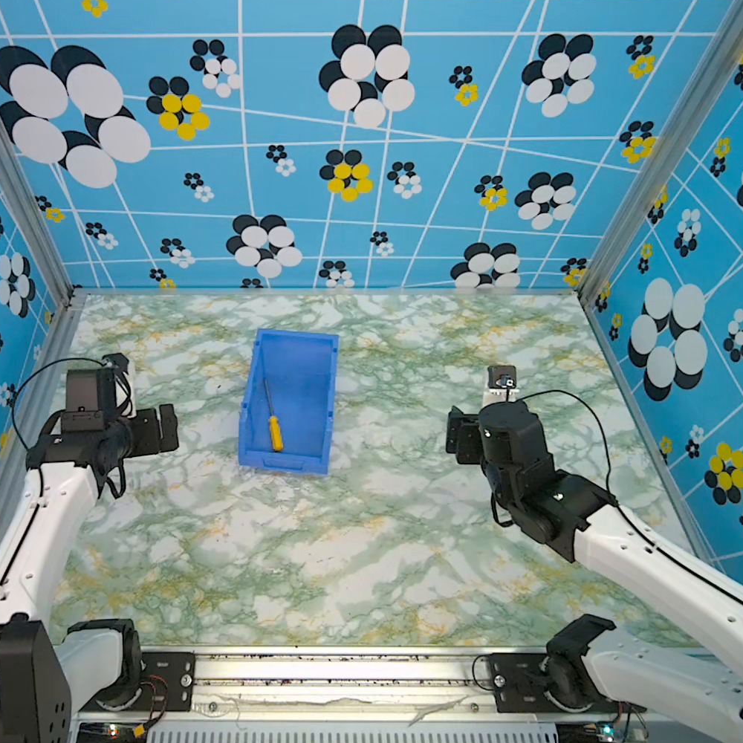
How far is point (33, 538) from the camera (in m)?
0.485
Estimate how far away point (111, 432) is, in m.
0.714
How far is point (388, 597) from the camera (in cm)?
82.3
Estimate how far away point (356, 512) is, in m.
0.908
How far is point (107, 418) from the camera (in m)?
0.682
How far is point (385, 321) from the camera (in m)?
1.171
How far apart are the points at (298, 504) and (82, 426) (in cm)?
41.6
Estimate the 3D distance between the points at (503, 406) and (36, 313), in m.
0.965
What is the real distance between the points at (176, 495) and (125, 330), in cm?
39.9
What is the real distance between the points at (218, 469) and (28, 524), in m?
0.478
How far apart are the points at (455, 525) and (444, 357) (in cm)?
34.9
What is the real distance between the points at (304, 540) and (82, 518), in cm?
42.3
